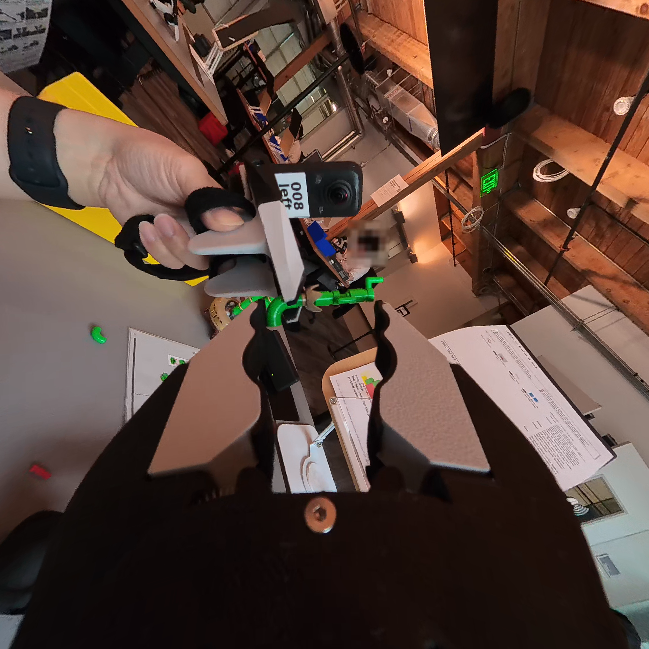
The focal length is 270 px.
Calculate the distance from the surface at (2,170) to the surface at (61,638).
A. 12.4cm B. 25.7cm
B.
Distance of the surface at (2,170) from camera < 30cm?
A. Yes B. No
A.
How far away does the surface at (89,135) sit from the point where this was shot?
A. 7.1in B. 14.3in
A.
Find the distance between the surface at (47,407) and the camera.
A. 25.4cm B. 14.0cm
A.
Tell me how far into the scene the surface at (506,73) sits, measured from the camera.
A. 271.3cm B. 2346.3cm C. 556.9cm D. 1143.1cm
A.
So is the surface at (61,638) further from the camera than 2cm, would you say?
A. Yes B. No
A.
